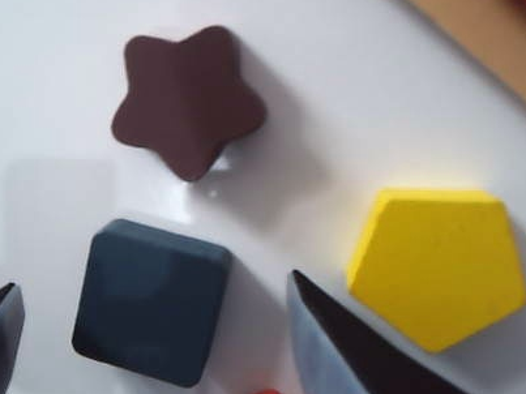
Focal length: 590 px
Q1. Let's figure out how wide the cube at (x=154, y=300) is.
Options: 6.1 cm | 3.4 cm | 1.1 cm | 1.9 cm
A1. 3.4 cm

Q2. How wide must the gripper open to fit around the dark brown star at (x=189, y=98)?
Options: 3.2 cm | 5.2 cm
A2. 3.2 cm

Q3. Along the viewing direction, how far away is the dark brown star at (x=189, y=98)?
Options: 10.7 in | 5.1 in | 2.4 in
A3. 5.1 in

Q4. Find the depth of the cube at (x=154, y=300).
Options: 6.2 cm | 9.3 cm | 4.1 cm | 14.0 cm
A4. 14.0 cm

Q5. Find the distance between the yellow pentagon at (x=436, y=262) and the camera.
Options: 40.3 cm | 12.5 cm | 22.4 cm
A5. 12.5 cm

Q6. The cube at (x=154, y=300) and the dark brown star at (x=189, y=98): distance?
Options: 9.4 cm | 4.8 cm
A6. 4.8 cm

